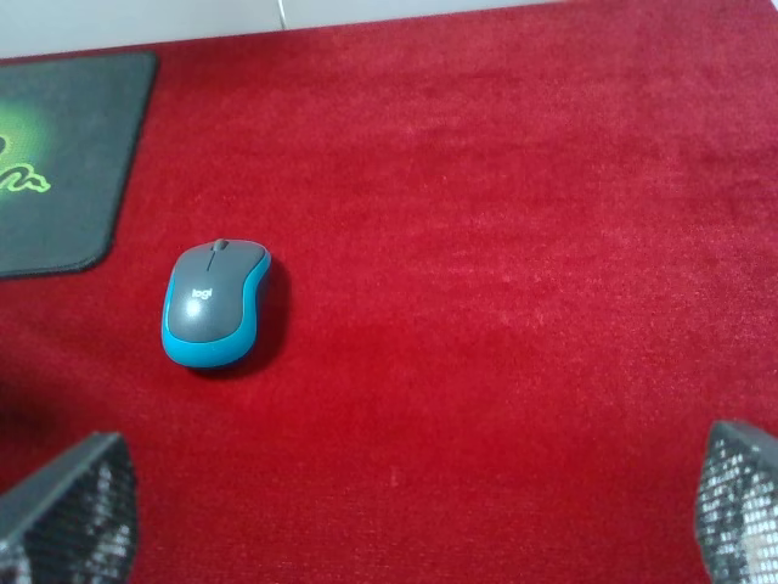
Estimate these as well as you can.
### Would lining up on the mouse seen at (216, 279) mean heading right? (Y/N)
N.

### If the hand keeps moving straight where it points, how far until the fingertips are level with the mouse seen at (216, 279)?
About 298 mm.

